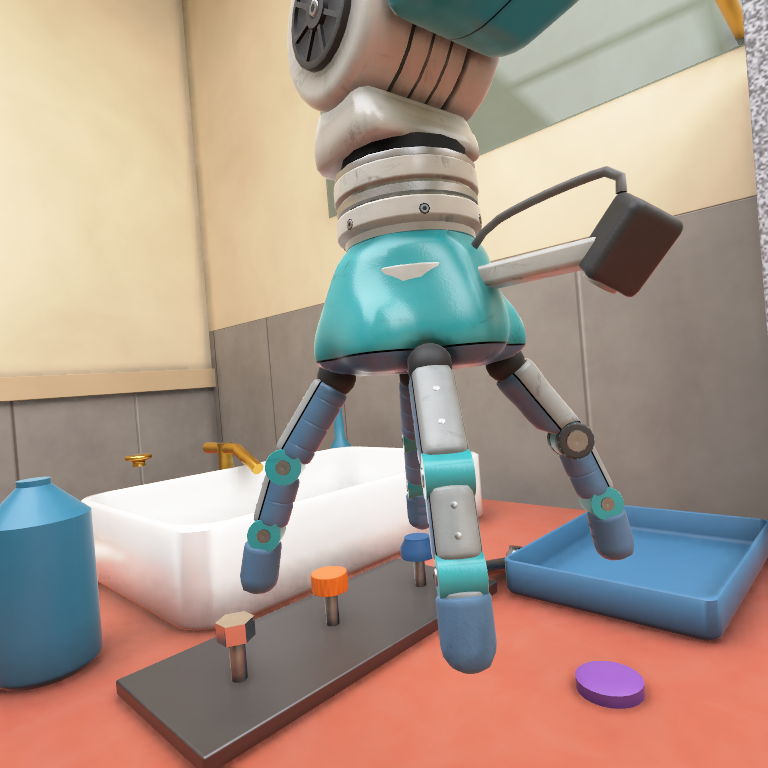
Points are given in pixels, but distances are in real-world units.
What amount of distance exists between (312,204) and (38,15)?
3.035 ft

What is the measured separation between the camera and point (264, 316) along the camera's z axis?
4.969 feet

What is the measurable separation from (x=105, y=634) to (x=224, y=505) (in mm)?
355

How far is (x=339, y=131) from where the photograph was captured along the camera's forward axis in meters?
0.206

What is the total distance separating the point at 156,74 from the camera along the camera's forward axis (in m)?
1.659

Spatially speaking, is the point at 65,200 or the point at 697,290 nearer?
the point at 697,290

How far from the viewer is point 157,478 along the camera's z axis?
1592 mm

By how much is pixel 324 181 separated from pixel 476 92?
1.160 metres

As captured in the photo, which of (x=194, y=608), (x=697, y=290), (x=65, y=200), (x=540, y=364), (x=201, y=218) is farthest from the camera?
(x=201, y=218)

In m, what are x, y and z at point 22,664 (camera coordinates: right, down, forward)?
(-0.286, 0.222, 0.423)

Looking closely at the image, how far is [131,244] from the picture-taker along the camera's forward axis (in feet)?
5.168

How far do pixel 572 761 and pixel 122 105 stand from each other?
1865mm

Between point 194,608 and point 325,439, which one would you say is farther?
point 325,439

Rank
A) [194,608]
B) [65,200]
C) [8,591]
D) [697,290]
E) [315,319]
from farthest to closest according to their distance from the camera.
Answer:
1. [65,200]
2. [315,319]
3. [697,290]
4. [194,608]
5. [8,591]

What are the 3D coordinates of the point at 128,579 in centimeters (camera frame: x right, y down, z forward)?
(-28.4, 21.7, 59.4)

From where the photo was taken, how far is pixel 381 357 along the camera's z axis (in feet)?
0.607

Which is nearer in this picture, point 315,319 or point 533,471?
point 533,471

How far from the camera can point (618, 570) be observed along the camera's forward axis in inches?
22.23

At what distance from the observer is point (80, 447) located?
1.448 m

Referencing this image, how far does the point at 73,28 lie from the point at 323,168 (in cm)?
177.4

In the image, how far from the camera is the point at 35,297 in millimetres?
1391

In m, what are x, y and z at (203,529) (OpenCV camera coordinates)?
(-0.171, 0.138, 0.506)

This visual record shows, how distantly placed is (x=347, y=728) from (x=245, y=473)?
597 mm
